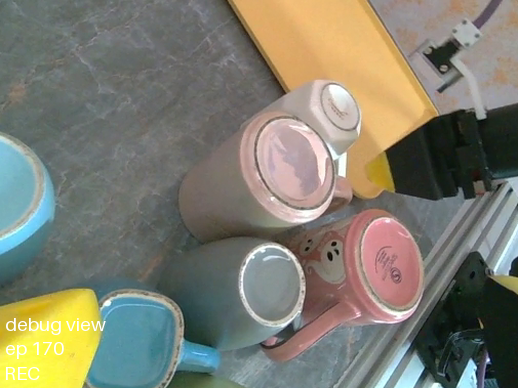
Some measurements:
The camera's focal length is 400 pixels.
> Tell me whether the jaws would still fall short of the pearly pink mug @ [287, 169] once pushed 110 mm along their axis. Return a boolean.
True
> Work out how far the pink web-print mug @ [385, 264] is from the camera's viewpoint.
I'd estimate 309 mm.
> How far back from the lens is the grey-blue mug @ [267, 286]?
257 mm from the camera.
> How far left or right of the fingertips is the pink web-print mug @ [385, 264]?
Approximately 75 mm right.
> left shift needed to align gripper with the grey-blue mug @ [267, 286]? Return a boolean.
True
